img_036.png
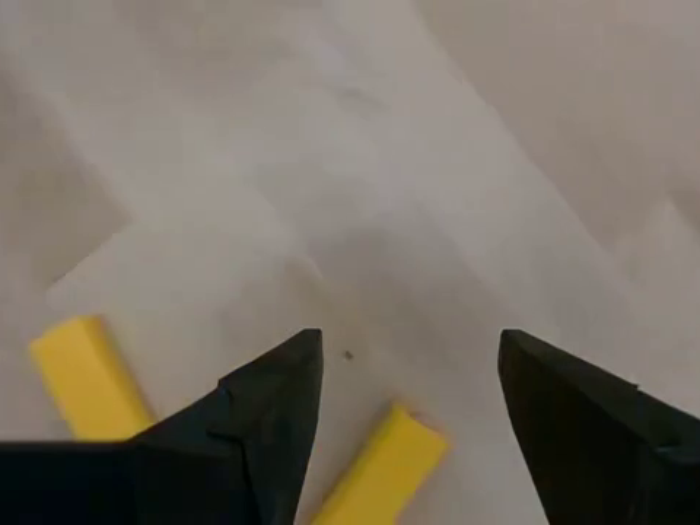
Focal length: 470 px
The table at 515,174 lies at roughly 7.3in from the camera.
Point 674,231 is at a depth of 7.2in.
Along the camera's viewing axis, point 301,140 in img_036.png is 7.5in out.
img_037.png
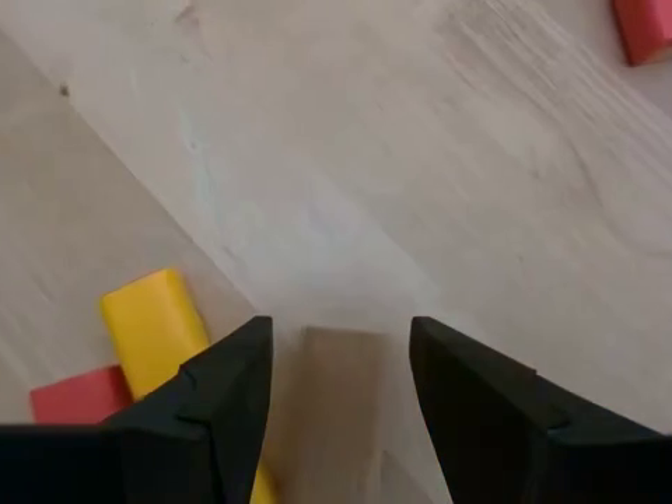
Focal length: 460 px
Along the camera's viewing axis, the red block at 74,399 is 4.8in out.
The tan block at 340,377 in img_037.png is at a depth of 5.4in.
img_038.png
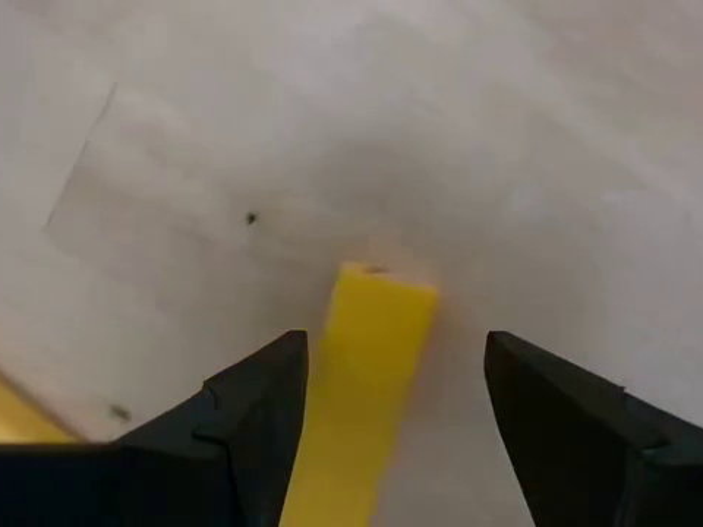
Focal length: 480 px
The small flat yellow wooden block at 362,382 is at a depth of 4.6in.
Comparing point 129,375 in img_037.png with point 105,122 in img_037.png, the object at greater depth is point 105,122 in img_037.png.
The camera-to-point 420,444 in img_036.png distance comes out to 6.9in.
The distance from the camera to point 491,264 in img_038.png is 4.8in.
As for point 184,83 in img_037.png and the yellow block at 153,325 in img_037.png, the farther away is point 184,83 in img_037.png.
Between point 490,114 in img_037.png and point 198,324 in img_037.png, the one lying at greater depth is point 490,114 in img_037.png.
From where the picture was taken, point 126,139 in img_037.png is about 5.8in away.
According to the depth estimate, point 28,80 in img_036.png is 7.6in from the camera.
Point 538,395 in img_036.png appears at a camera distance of 3.4in.
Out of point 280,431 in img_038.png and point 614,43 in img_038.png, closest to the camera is point 280,431 in img_038.png.
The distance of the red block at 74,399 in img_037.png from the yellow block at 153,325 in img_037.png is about 1.2in.
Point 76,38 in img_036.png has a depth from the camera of 7.6in.
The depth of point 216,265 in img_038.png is 5.0in.
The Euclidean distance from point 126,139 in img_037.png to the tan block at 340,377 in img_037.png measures 4.2in.
